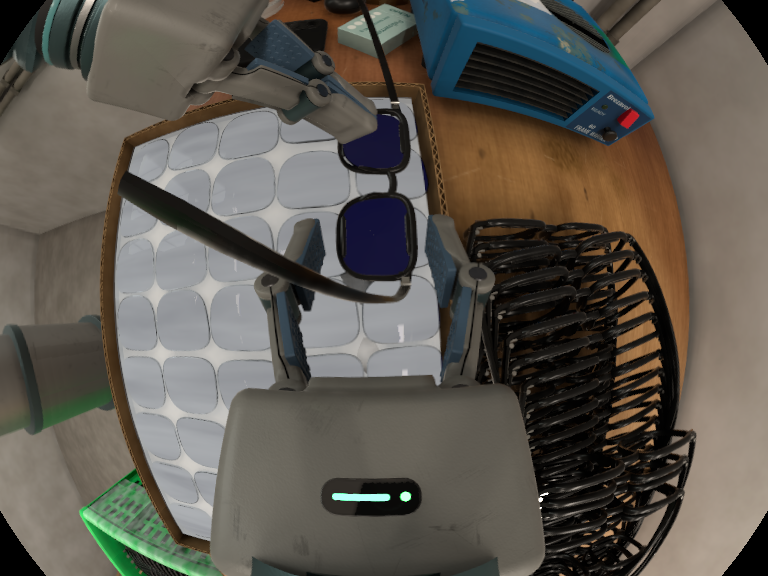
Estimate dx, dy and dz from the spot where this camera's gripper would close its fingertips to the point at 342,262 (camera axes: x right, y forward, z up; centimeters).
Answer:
(-2.1, 2.8, -0.5)

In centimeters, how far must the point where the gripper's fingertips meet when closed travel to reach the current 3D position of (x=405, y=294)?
2.9

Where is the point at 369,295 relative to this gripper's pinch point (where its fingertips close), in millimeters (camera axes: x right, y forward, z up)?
(1, -58, -23)

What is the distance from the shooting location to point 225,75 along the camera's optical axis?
0.063 m

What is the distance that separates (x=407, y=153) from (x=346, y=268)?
0.289 ft

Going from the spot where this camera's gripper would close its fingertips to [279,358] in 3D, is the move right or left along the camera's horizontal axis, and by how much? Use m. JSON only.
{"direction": "left", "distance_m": 0.028}

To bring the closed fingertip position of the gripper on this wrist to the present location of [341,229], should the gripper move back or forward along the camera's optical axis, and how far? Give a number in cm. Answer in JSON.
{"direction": "forward", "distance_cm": 2.9}

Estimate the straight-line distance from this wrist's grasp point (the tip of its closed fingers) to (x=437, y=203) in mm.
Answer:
62

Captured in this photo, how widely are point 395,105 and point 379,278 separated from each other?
0.426ft

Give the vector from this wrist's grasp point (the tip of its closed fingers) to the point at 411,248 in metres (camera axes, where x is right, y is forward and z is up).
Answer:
(0.022, 0.028, 0.004)

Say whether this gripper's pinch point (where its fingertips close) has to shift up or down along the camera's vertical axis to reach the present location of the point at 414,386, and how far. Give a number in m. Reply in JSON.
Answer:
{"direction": "down", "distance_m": 0.044}

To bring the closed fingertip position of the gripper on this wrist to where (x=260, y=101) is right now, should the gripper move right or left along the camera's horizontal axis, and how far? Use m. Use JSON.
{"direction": "left", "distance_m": 0.049}

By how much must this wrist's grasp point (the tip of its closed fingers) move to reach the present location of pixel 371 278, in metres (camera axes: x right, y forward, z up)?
(-0.003, 0.027, -0.015)

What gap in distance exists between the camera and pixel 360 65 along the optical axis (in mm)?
198

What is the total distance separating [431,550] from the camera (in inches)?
1.23

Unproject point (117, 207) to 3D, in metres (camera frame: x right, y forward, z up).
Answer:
(-0.235, 0.144, 0.071)

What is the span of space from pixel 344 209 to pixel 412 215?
0.142 ft

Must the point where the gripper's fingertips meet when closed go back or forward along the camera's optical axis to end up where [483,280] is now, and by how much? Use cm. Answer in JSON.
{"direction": "back", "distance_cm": 3.7}

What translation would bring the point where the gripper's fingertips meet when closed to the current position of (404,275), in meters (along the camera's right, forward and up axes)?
(0.017, 0.027, -0.013)

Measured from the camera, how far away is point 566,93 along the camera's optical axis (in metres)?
0.148
